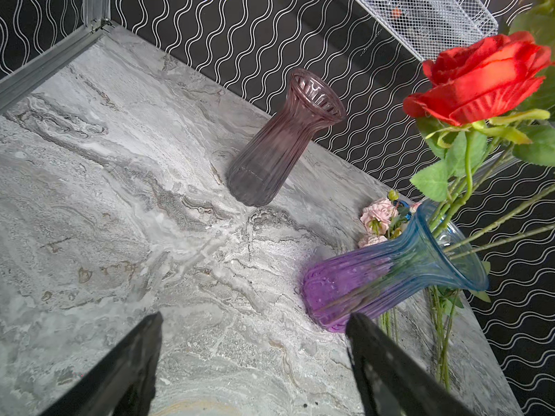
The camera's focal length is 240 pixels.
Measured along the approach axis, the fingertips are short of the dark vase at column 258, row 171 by 30.6 cm.
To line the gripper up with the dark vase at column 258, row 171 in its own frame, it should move 0.2 cm right and 5.0 cm down.
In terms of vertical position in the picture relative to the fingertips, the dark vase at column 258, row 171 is further up.
